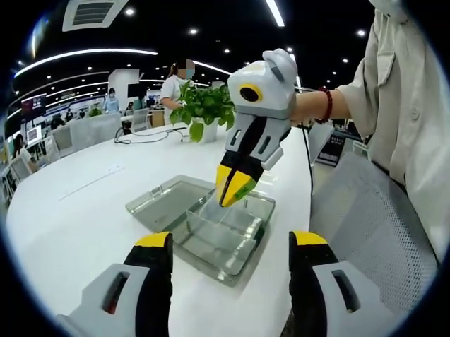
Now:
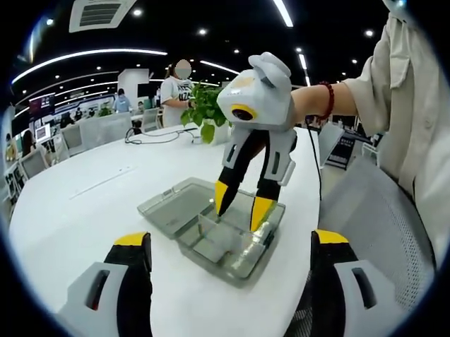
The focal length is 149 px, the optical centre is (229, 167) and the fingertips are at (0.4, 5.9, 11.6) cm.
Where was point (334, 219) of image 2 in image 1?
[326, 214]
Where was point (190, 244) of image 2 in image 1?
[179, 241]
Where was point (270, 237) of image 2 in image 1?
[260, 233]
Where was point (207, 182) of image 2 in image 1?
[195, 179]
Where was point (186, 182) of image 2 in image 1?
[174, 180]
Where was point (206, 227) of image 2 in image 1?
[195, 224]
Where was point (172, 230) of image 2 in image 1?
[160, 228]
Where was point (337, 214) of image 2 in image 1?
[329, 209]
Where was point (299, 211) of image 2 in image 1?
[290, 206]
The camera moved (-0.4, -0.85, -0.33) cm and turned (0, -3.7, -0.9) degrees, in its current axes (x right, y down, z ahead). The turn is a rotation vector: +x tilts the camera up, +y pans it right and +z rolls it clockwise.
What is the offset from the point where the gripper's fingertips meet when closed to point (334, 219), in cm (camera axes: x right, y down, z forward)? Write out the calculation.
Same point in image 1: (326, 214)
Lens distortion: too large to triangulate
Estimated depth ≈ 24.2 cm
Right of the camera ≈ 22.1 cm
Down from the camera ≈ 10.8 cm
From the fingertips = (right, down, depth) - fingertips = (22.1, 10.8, 24.2) - (0.4, 5.9, 11.6) = (21.7, 4.9, 12.6) cm
Is that point where the fingertips would close? no
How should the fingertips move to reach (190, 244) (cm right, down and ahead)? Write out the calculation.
Same point in image 1: (179, 241)
Lens distortion: too large to triangulate
Estimated depth ≈ 21.5 cm
Right of the camera ≈ -6.4 cm
Down from the camera ≈ 12.5 cm
From the fingertips = (right, down, depth) - fingertips = (-6.4, 12.5, 21.5) - (0.4, 5.9, 11.6) = (-6.8, 6.6, 9.9) cm
Is that point where the fingertips would close? no
